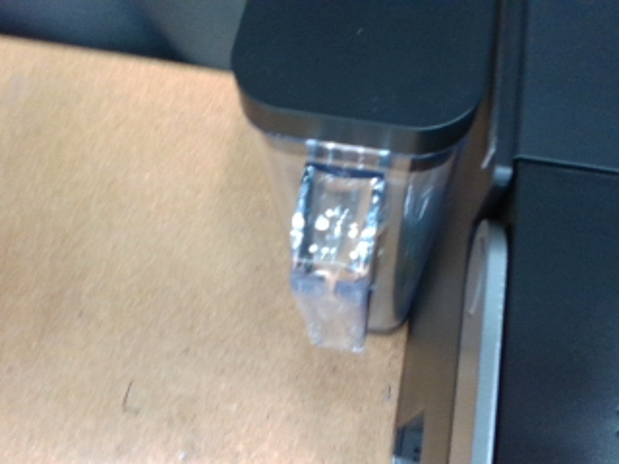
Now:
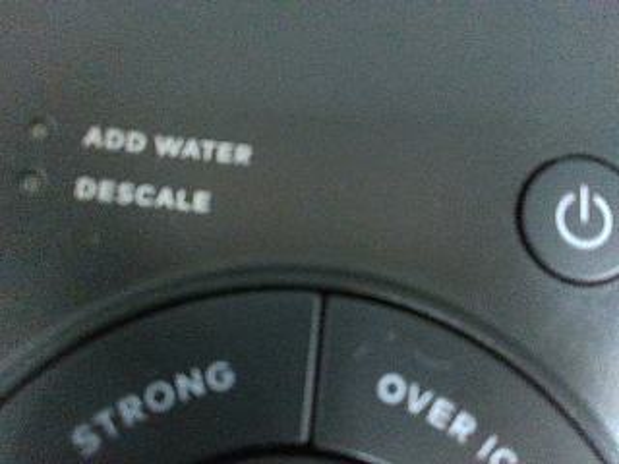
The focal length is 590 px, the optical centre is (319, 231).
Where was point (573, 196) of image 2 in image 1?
out of view
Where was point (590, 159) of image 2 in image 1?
out of view
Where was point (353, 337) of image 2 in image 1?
out of view
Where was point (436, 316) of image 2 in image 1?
out of view
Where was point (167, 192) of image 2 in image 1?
out of view
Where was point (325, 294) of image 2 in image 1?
out of view
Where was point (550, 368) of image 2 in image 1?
out of view
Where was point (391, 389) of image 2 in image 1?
out of view
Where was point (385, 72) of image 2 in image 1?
out of view
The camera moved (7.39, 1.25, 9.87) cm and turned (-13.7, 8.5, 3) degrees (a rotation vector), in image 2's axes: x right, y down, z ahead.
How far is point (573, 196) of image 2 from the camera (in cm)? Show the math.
Match in image 1: out of view, so can't triangulate
Depth ≈ 5.6 cm
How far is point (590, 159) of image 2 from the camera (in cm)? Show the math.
Match in image 1: out of view, so can't triangulate
Depth ≈ 5.7 cm
